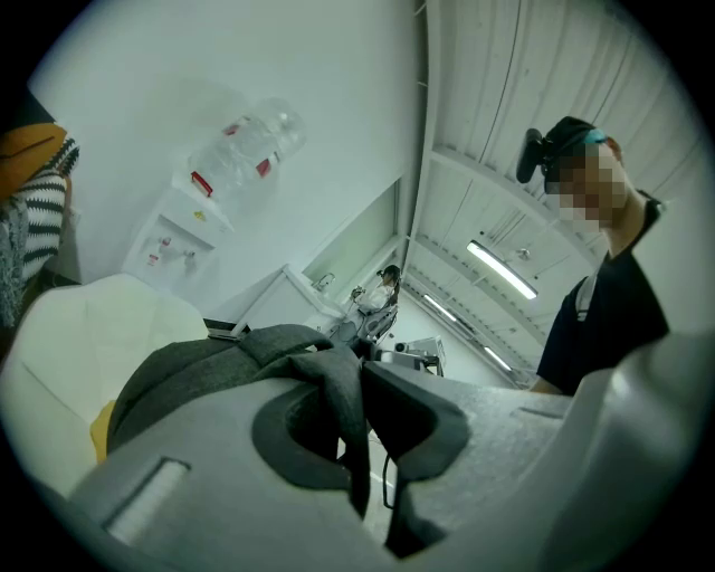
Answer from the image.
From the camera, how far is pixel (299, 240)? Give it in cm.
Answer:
130.2 cm
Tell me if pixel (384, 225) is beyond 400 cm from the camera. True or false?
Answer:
false
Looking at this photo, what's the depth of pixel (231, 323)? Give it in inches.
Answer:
48.3 in
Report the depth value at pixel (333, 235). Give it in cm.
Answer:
159.8 cm
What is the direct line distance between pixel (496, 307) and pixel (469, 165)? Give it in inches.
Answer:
113.5 in
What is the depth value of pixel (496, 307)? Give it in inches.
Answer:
113.5 in
